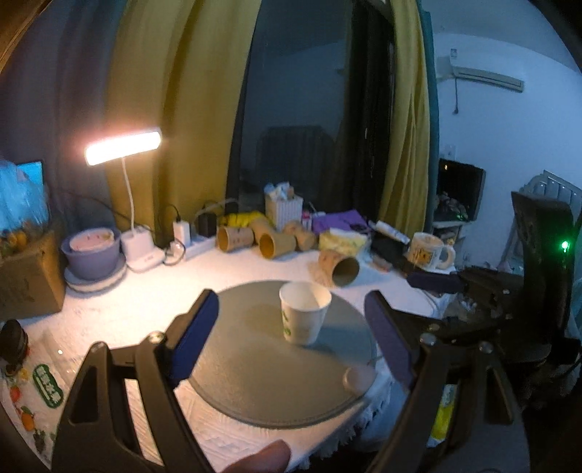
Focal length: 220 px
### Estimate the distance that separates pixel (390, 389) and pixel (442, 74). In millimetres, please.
2666 mm or so.

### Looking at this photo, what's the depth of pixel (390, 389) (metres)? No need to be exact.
Roughly 0.25 m from the viewpoint.

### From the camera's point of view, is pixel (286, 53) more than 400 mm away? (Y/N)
Y

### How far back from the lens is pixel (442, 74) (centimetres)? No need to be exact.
It's roughly 142 cm from the lens.

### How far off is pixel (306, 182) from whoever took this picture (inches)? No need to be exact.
Looks like 41 in.

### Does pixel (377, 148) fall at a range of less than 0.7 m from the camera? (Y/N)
N

